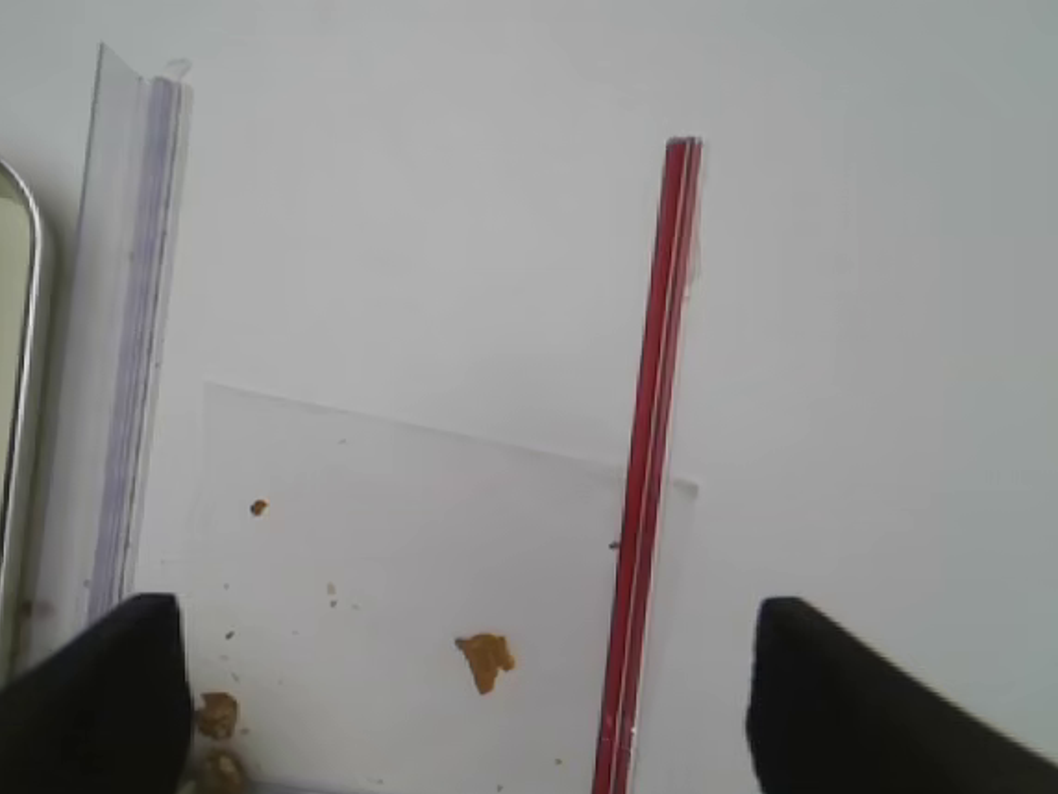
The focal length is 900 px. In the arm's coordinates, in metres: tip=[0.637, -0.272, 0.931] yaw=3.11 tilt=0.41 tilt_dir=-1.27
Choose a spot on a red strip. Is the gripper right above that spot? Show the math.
Red strip: pixel (681, 161)
Where the gripper would land: (537, 527)
Error right in the image ≈ 0.043 m
Error up in the image ≈ 0.112 m
Image right, in the arm's axes = (cos(yaw), sin(yaw)) = (cos(3.11), sin(3.11)) = (-1.000, 0.032)
Image up, in the arm's axes = (-sin(yaw), cos(yaw)) = (-0.032, -1.000)
Move = error right · image right + error up · image up = 0.043 · (-1.000, 0.032) + 0.112 · (-0.032, -1.000) = (-0.047, -0.111) m
Goal = tip + move = (0.637, -0.272) + (-0.047, -0.111) = (0.590, -0.383) m
Length of the move = √((-0.047)² + (-0.111)²) = 0.121 m
Lined up (within 0.02 m)? 0.121 ≥ 0.02, so no
